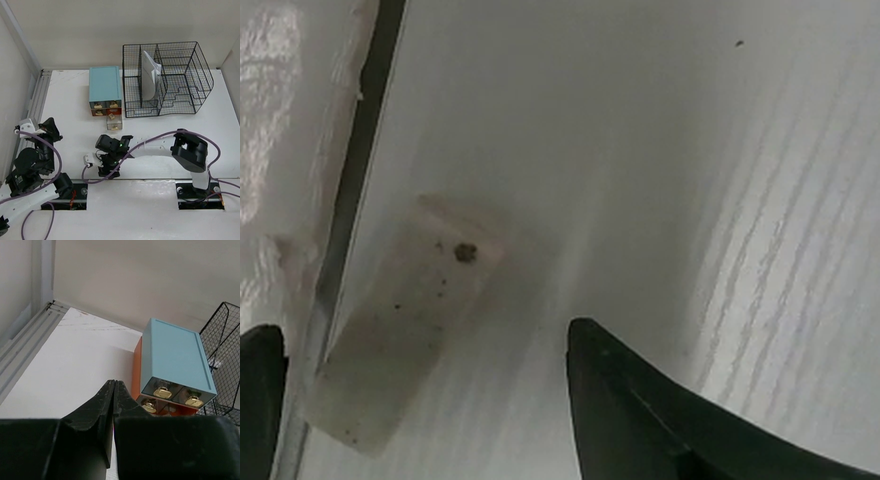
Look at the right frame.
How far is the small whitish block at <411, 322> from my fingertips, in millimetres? 4 millimetres.
